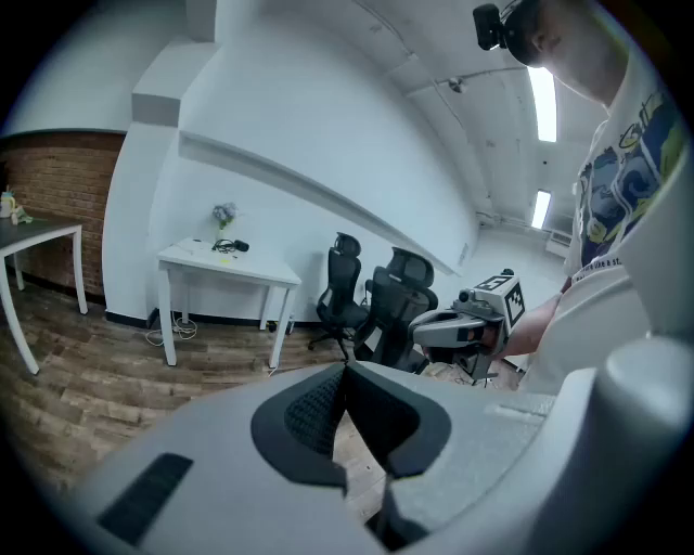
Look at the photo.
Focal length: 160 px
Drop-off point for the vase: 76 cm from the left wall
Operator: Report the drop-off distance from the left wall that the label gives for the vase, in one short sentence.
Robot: The label gives 76 cm from the left wall.
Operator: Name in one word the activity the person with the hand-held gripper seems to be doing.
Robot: Demonstrating
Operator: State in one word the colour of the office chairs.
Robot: Black
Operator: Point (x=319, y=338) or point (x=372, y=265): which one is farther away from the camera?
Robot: Looks like point (x=372, y=265).
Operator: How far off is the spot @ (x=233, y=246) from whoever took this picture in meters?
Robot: That's 1.11 m.
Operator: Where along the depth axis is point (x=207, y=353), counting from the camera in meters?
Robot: Looks like 0.97 m.
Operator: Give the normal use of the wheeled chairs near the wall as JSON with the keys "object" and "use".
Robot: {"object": "office chair", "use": "sitting at a desk"}
